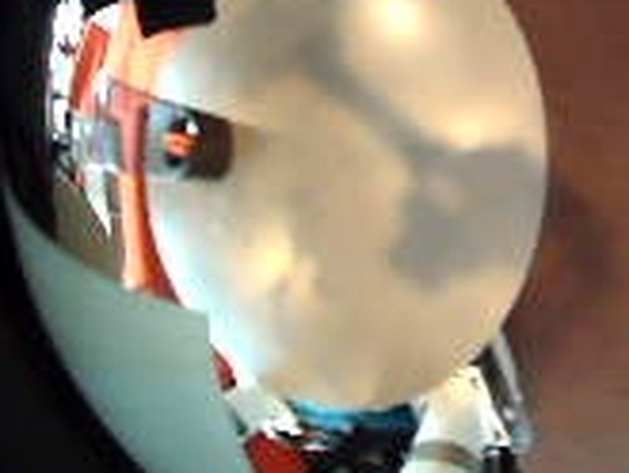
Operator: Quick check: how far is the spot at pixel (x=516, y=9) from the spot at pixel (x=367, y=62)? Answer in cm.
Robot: 101.1 centimeters.
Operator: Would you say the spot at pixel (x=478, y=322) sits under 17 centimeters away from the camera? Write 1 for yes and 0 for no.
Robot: 0
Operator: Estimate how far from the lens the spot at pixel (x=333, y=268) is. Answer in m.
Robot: 0.450 meters.
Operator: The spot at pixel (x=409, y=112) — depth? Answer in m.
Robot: 0.347 meters.
